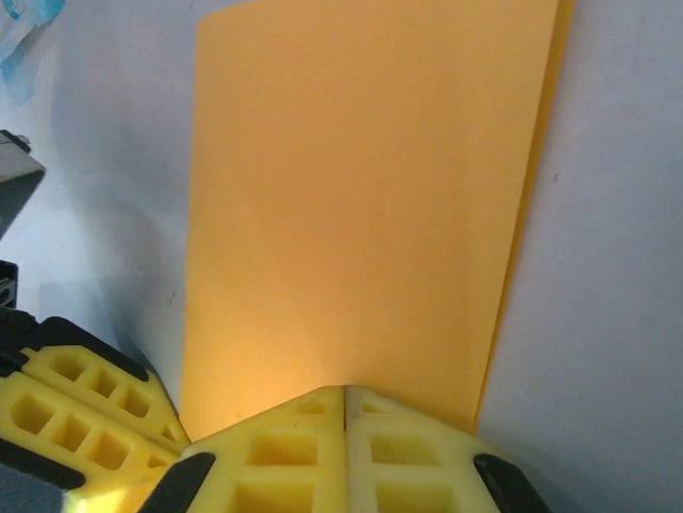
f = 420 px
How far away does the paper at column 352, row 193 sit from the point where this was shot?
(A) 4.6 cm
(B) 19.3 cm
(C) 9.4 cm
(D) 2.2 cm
C
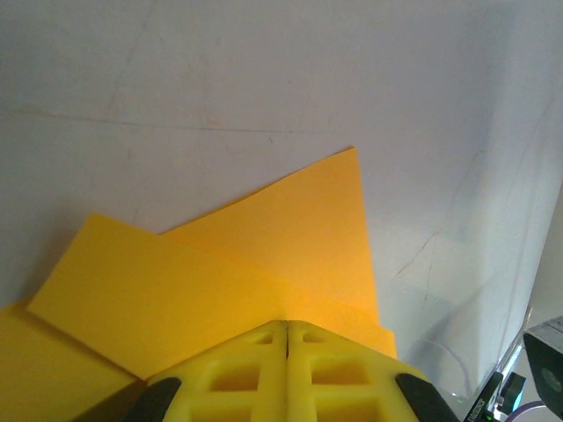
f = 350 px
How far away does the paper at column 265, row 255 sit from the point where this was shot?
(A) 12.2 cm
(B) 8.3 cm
B
